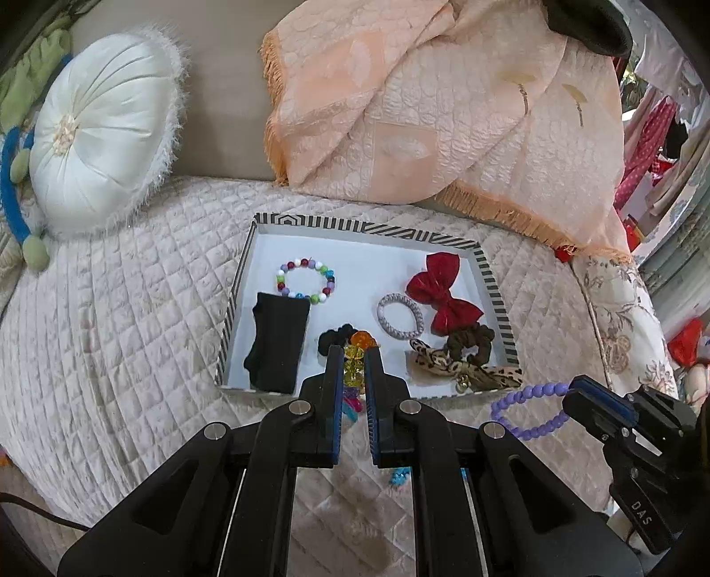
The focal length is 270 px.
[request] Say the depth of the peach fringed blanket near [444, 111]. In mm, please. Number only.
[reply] 327
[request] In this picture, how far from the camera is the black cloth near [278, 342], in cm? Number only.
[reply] 23.9
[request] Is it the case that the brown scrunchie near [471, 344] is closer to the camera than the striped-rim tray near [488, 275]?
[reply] Yes.
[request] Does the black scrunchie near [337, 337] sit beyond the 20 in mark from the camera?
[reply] No.
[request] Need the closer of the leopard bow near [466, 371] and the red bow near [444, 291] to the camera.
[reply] leopard bow
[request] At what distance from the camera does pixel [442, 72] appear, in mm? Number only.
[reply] 302
